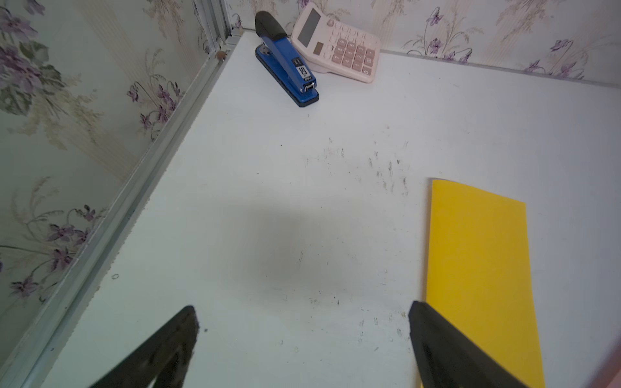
The straight-line distance between the gripper tips and the yellow paper @ (480, 278) is 0.22 m.
